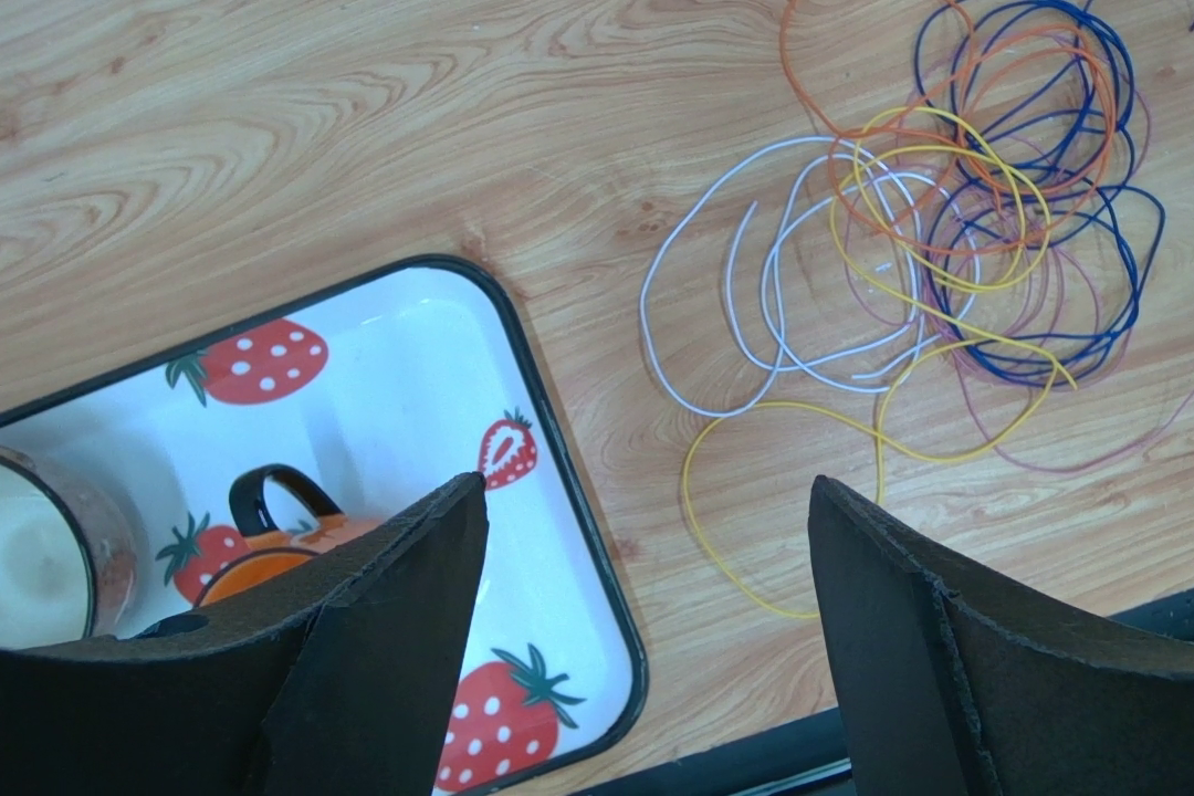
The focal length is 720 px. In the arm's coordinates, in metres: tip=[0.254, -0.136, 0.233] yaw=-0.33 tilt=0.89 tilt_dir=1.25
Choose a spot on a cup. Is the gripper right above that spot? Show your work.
Cup: at (0, 548)
Spot straight below the gripper: (655, 446)
Gap right in the image: about -0.328 m
Gap up in the image: about -0.054 m
Image right, in the arm's axes = (cos(yaw), sin(yaw)) = (cos(-0.33), sin(-0.33)) = (0.946, -0.324)
Image up, in the arm's axes = (-sin(yaw), cos(yaw)) = (0.324, 0.946)
Move = gap right * image right + gap up * image up = -0.328 * (0.946, -0.324) + (-0.054) * (0.324, 0.946) = (-0.328, 0.055) m
Goal = tip + move = (0.254, -0.136) + (-0.328, 0.055) = (-0.074, -0.081) m
Distance to move = sqrt((-0.328)^2 + 0.055^2) = 0.333 m
Lined up (within 0.02 m)? 0.333 >= 0.02, so no
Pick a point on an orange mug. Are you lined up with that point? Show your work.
Orange mug: at (265, 538)
Spot straight below the gripper: (655, 446)
Gap right in the image: about -0.162 m
Gap up in the image: about -0.037 m
Image right, in the arm's axes = (cos(yaw), sin(yaw)) = (cos(-0.33), sin(-0.33)) = (0.946, -0.324)
Image up, in the arm's axes = (-sin(yaw), cos(yaw)) = (0.324, 0.946)
Move = gap right * image right + gap up * image up = -0.162 * (0.946, -0.324) + (-0.037) * (0.324, 0.946) = (-0.165, 0.017) m
Goal = tip + move = (0.254, -0.136) + (-0.165, 0.017) = (0.089, -0.119) m
Distance to move = sqrt((-0.165)^2 + 0.017^2) = 0.166 m
Lined up (within 0.02 m)? 0.166 >= 0.02, so no
